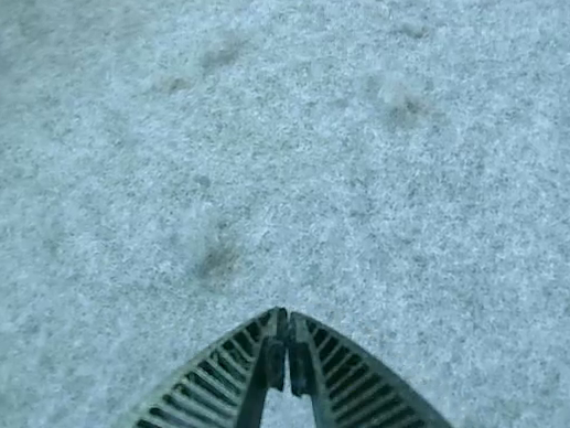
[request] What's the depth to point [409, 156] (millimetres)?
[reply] 188 millimetres.
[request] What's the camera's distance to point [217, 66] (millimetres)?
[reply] 231 millimetres.
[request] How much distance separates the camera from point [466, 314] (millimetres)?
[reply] 152 millimetres.
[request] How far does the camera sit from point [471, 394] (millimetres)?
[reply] 140 millimetres.
